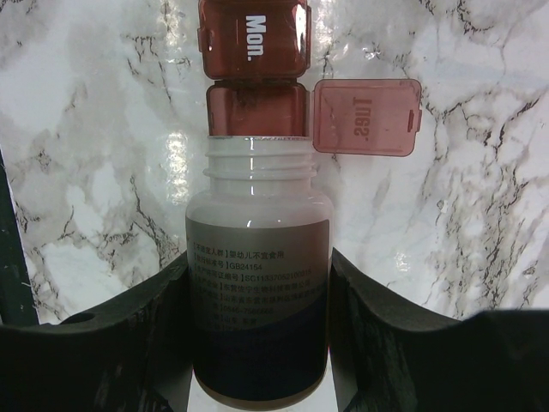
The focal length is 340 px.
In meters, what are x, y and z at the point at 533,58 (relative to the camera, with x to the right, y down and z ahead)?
(0.112, -0.065, 0.146)

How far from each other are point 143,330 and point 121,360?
0.011 m

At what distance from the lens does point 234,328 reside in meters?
0.101

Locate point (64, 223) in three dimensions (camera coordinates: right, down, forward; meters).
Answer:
(-0.108, 0.008, 0.170)

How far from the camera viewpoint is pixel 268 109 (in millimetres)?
132

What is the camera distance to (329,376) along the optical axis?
212mm

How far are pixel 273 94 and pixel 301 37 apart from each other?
0.023 metres

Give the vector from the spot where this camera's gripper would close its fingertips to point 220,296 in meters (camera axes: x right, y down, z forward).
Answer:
(-0.011, 0.007, -0.048)

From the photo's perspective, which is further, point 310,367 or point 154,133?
point 154,133

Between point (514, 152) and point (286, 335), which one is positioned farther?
point (514, 152)

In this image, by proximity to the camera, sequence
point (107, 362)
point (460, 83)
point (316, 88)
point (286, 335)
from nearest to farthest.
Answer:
1. point (107, 362)
2. point (286, 335)
3. point (316, 88)
4. point (460, 83)

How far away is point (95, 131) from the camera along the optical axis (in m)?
0.154

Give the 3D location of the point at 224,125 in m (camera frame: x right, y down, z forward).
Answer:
(-0.021, -0.033, 0.134)

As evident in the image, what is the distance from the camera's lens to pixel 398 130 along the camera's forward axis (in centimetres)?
12.4

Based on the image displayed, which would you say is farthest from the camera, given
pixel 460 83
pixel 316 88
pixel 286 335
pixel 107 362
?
pixel 460 83

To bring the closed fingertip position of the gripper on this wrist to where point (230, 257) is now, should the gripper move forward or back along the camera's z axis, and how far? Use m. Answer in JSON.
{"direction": "back", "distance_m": 0.051}

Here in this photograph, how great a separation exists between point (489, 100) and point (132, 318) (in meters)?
0.167

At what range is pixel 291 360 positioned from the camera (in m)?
0.104

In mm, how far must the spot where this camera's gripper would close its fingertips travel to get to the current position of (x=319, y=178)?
46

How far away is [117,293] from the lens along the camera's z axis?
18.6 cm

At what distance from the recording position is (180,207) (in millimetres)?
168

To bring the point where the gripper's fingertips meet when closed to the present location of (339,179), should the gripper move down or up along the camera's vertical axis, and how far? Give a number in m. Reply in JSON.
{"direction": "up", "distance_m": 0.033}

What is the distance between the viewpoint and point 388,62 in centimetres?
14.5

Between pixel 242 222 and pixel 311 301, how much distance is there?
0.034 meters

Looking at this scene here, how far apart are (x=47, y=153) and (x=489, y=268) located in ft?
0.770

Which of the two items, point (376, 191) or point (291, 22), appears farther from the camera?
point (376, 191)

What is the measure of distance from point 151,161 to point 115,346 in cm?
11.1
